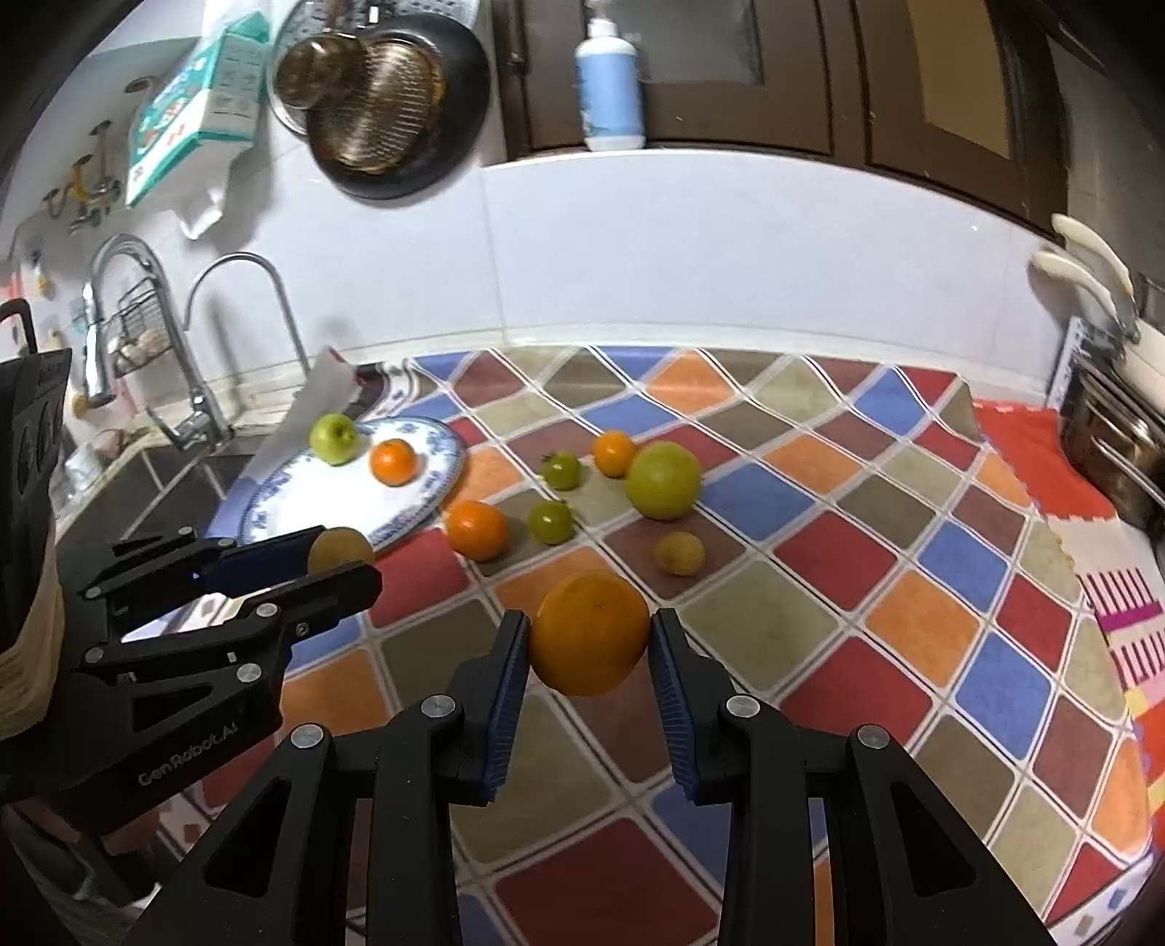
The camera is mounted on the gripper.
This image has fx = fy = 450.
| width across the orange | 2.9 centimeters |
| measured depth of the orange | 10.6 centimeters |
